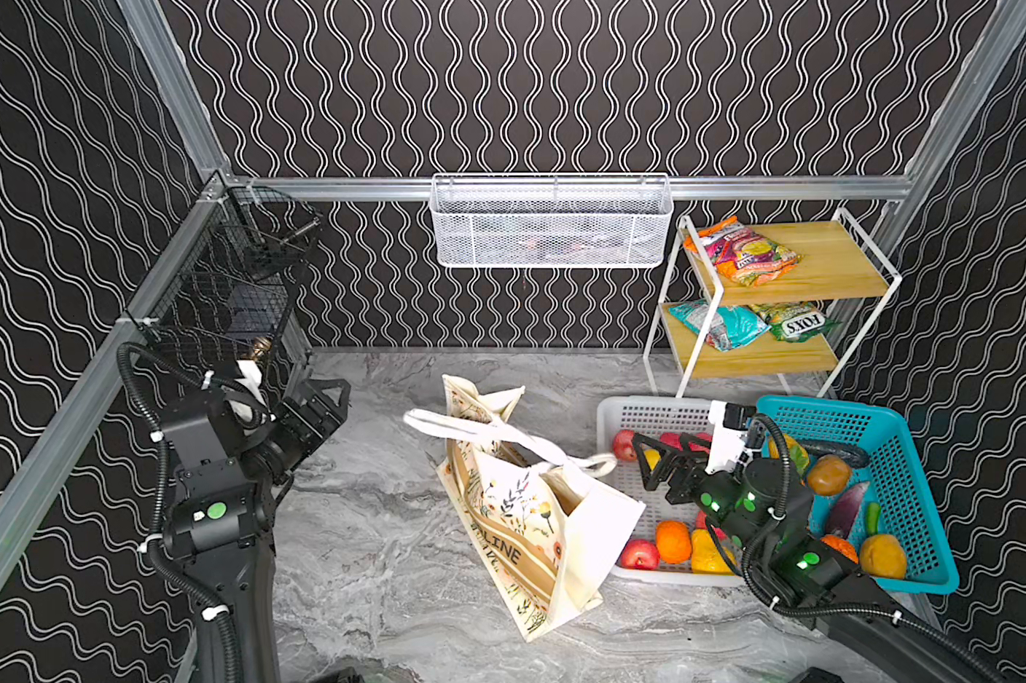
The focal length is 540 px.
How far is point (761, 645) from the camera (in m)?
0.837
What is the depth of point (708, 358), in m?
0.996
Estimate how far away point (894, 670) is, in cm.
50.7
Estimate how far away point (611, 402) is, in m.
1.005
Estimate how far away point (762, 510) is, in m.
0.574
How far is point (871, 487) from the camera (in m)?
0.996
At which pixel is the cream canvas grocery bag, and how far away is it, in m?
(546, 545), 0.746 m
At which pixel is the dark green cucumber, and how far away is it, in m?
(857, 459), 1.004 m
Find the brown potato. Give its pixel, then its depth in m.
(828, 475), 0.966 m
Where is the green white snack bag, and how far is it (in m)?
(791, 322), 1.017 m
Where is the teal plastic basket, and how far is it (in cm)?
(879, 434), 101.1 cm
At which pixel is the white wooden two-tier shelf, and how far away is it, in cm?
(735, 316), 101.7 cm
